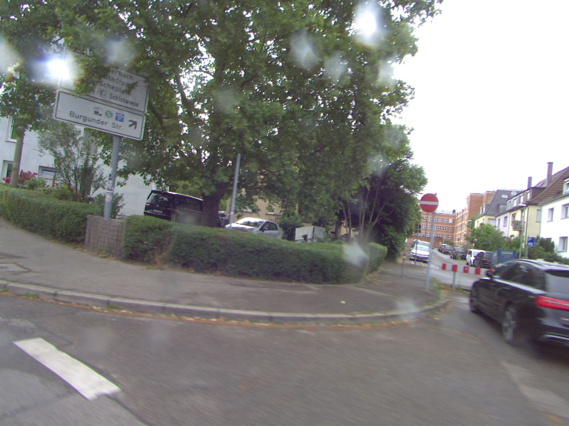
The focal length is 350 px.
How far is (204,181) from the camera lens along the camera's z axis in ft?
29.3

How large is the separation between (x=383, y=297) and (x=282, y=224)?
21.1 m

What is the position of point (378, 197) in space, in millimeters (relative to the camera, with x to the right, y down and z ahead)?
(7207, -1168, 26685)

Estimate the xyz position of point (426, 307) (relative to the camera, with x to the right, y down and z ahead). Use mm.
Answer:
(3212, 2060, 7810)

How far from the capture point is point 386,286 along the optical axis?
34.8ft

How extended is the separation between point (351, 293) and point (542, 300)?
387 centimetres

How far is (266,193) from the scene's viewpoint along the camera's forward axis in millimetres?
9823

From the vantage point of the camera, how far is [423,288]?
37.9 feet

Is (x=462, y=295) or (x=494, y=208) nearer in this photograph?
(x=462, y=295)

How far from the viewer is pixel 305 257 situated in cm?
850

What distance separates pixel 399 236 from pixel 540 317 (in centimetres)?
2010

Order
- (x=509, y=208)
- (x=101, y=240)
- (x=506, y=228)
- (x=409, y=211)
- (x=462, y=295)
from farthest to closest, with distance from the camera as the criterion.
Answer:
(x=509, y=208) → (x=506, y=228) → (x=409, y=211) → (x=462, y=295) → (x=101, y=240)

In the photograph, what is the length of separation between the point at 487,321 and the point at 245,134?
696 cm

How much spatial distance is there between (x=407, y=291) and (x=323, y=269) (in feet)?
9.21

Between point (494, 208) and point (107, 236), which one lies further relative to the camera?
point (494, 208)

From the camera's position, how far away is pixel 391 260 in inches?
983

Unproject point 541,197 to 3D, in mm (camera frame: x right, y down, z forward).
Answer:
(32013, -1802, 42863)

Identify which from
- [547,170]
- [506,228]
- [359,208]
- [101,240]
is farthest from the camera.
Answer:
[506,228]

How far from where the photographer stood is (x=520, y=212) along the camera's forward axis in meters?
46.5

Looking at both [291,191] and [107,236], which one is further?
[291,191]

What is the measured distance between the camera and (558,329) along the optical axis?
493 cm

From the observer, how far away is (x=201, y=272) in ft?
26.6

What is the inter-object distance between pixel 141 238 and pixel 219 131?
9.87 ft
